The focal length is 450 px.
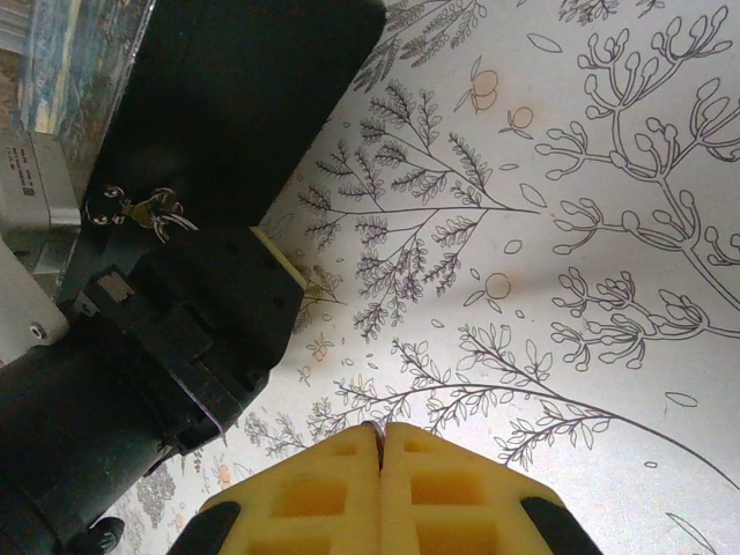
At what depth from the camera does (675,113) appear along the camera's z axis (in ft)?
0.380

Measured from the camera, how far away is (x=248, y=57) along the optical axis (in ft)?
0.556

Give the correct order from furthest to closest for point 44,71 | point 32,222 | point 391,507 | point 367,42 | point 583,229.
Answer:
point 44,71 → point 367,42 → point 32,222 → point 583,229 → point 391,507

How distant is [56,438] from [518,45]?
182mm

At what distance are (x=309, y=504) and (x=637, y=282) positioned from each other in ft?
0.333

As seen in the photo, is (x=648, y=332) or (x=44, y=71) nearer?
(x=648, y=332)

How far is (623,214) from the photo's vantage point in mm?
124

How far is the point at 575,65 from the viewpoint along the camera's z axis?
0.439ft

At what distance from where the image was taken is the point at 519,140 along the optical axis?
0.146 m

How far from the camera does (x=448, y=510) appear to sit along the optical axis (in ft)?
0.201

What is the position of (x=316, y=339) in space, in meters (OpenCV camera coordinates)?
(-0.027, 0.029, 0.214)

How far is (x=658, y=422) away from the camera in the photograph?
0.386ft

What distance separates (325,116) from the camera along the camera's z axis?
0.210m

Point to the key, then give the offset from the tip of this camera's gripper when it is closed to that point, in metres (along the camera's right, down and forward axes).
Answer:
[379, 435], offset (0.000, -0.006, -0.009)

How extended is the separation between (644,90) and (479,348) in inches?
3.55

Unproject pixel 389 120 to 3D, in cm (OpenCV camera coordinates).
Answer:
(0.6, -6.4, 18.4)

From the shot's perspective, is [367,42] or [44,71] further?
[44,71]

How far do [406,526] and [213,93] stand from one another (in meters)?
0.167
